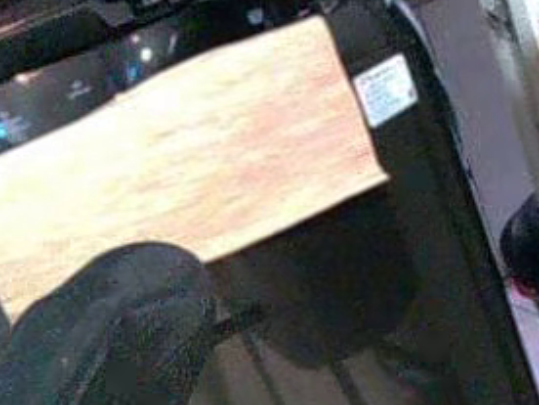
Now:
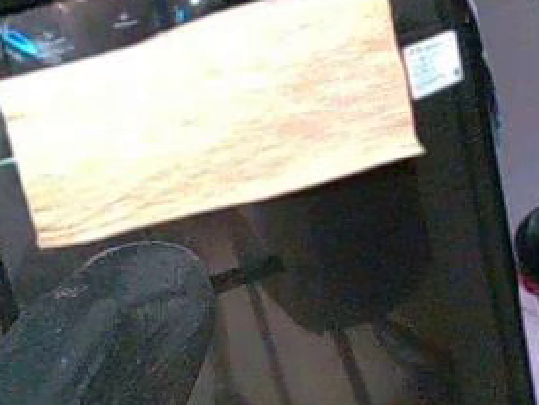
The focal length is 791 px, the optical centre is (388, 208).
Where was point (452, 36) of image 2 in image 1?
[400, 59]
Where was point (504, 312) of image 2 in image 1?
[499, 321]
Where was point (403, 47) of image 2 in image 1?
[353, 78]
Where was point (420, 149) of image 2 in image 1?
[385, 176]
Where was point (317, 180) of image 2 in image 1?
[286, 224]
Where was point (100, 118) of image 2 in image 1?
[57, 197]
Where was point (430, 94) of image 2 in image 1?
[387, 120]
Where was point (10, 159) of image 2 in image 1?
out of view
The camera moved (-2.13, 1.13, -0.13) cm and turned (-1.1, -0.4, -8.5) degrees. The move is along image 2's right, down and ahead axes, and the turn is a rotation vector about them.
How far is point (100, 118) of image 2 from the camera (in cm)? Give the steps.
Match in image 1: (57, 197)
Lens distortion: small
Without the rotation = (57, 197) rotated by (1.1, 0.4, 8.5) degrees = (69, 134)
Parallax in x = 69 − 100 = -31 px
Pixels from centre = 69 − 388 = -319 px
Depth = (focal length × move right − pixels from centre × move ahead) / parallax = (791 × (-2.13) − (-319) × (-0.13)) / (-31) = (-1684.83 − 41.47) / (-31) = -1726.3 / (-31) = 55.7 cm
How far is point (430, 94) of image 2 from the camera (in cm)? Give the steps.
Match in image 1: (387, 120)
Lens distortion: small
Without the rotation = (387, 120) rotated by (1.1, 0.4, 8.5) degrees = (407, 106)
Parallax in x = 407 − 430 = -23 px
Pixels from centre = 407 − 388 = 19 px
Depth = (focal length × move right − pixels from centre × move ahead) / parallax = (791 × (-2.13) − 19 × (-0.13)) / (-23) = (-1684.83 − (-2.47)) / (-23) = -1682.36 / (-23) = 73.1 cm
